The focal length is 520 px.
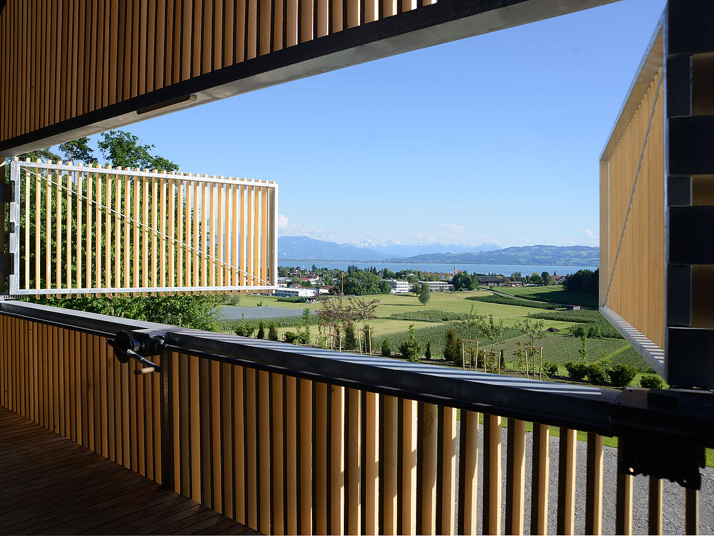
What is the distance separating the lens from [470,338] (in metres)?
21.4

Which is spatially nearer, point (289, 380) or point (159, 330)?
point (289, 380)

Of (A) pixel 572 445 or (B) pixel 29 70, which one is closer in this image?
(A) pixel 572 445

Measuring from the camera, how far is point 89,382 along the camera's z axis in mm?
3003

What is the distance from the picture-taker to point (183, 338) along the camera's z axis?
91.2 inches

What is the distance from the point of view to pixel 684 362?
1.14 m

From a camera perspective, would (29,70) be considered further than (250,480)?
Yes

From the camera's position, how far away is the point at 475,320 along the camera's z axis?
24812 millimetres

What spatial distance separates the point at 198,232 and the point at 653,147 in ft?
19.9

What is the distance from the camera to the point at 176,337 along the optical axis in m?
2.35

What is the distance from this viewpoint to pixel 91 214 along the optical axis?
5538 millimetres

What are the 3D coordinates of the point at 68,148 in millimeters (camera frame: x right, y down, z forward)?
(-11764, -4849, 20983)

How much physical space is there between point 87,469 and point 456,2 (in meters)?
2.83

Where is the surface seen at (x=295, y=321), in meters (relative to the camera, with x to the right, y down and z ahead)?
(-3.26, 2.81, 27.49)

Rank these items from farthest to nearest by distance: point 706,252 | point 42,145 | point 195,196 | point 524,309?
point 524,309 → point 195,196 → point 42,145 → point 706,252

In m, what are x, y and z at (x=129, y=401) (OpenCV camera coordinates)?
(-1.20, 0.70, 2.72)

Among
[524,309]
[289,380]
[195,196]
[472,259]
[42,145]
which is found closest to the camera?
[289,380]

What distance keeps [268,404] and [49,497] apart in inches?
52.1

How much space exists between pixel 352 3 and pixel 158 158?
2107cm

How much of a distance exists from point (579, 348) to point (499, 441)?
22700 millimetres

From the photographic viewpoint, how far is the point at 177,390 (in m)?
2.42

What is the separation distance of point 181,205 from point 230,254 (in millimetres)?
889

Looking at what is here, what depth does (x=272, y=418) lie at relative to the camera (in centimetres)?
199
